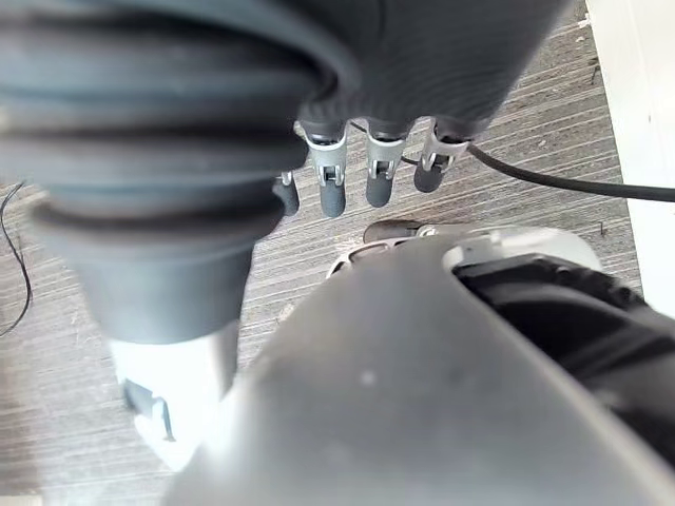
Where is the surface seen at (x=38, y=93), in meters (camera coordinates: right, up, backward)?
(-0.031, 0.019, -0.034)

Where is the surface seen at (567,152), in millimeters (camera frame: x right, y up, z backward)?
(408, 195, -551)

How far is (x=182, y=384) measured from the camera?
0.06 m

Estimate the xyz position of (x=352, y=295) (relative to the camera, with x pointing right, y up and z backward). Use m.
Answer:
(0.007, -0.010, -0.104)

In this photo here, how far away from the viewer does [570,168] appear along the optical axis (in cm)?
55.5

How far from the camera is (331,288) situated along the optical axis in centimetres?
11.6

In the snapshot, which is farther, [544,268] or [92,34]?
[544,268]

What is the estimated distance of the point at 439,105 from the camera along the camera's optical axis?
0.08 metres

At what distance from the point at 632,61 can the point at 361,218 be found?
18.19 inches

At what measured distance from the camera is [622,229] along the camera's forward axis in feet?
1.82

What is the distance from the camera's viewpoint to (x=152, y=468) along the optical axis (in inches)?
30.34

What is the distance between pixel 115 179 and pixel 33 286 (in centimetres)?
100.1

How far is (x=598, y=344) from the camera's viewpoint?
0.09 m

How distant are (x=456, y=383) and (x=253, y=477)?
0.04 metres

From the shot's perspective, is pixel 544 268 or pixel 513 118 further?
pixel 513 118

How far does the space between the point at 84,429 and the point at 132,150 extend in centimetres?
104.8

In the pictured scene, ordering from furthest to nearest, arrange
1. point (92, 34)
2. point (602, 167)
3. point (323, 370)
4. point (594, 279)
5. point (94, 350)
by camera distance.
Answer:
1. point (94, 350)
2. point (602, 167)
3. point (594, 279)
4. point (323, 370)
5. point (92, 34)

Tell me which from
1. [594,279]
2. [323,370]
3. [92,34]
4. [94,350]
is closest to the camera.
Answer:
[92,34]

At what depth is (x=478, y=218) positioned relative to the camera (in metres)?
0.59

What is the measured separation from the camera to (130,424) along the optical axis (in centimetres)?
76.4

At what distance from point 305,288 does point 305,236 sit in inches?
4.11

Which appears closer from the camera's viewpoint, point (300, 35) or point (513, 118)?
point (300, 35)

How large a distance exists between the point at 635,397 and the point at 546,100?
65.5cm
